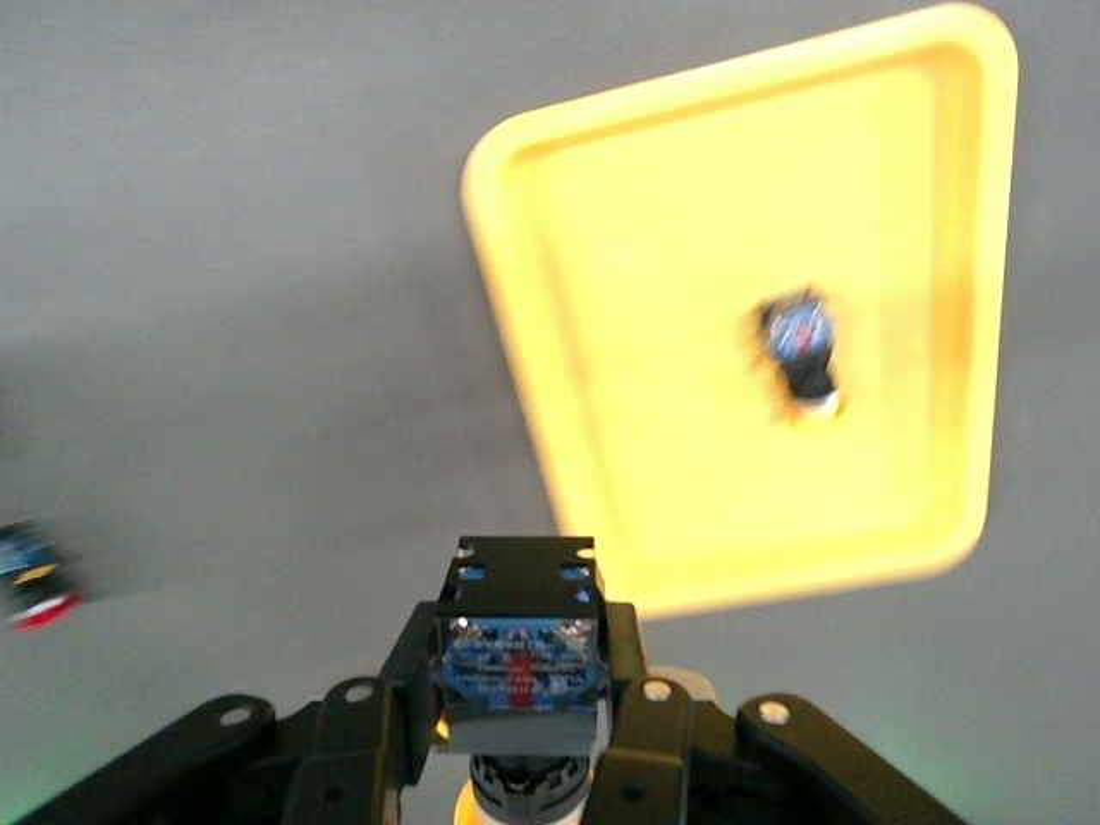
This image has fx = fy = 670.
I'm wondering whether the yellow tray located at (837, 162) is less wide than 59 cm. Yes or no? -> Yes
